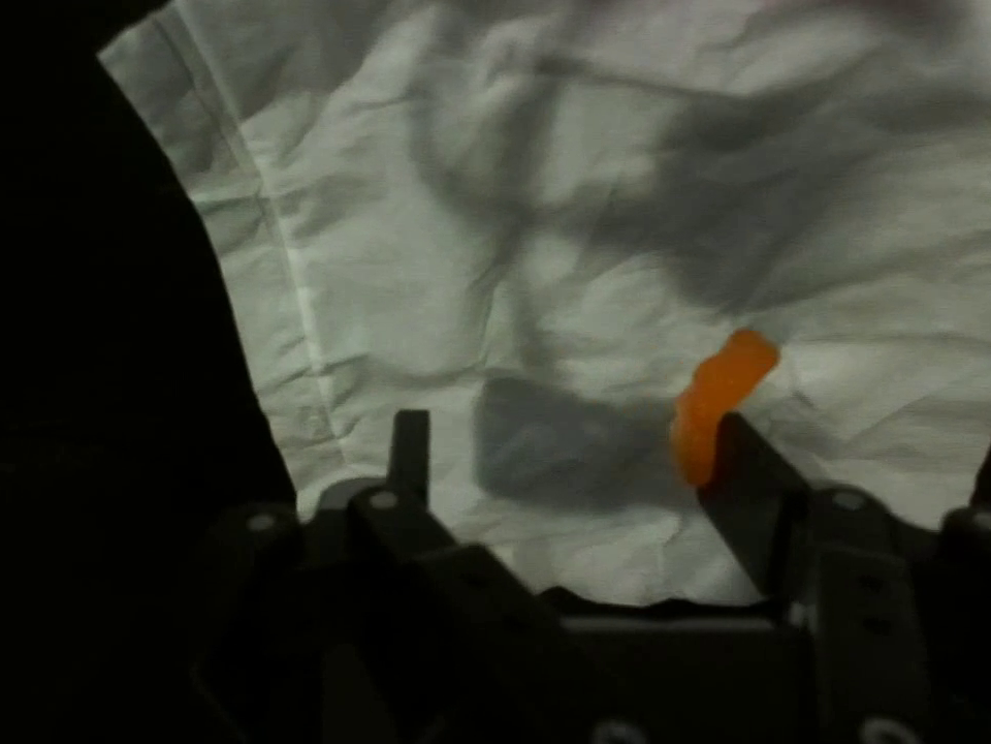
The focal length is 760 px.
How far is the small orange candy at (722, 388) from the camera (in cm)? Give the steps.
Actual size ≈ 4.0 cm
Endpoints: (678, 467), (754, 332)
Size in the image = √((754 − 678)² + (467 − 332)²) = 155 px
Depth = focal length × actual size / size in the image = 760 × 4.0 / 155 = 19.6 cm
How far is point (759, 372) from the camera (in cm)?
19.2
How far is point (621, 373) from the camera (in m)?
0.202
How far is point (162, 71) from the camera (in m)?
0.164
